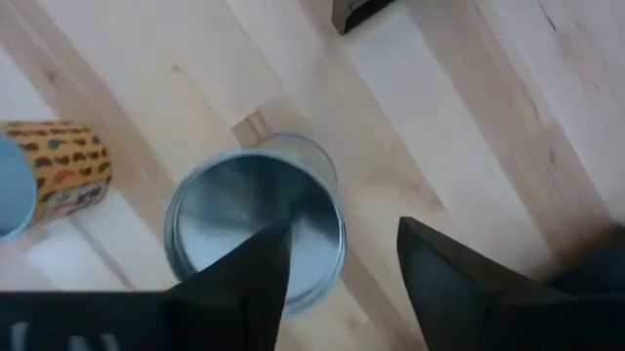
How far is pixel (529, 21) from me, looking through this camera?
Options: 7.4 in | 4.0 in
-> 7.4 in
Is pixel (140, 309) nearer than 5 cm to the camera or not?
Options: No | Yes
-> Yes
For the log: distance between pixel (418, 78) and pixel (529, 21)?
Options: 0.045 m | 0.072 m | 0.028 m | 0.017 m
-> 0.072 m
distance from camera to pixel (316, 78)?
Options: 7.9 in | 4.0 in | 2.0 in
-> 7.9 in
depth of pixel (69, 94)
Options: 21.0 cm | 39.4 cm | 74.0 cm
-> 21.0 cm
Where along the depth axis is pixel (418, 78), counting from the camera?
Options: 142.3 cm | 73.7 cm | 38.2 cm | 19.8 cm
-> 19.8 cm
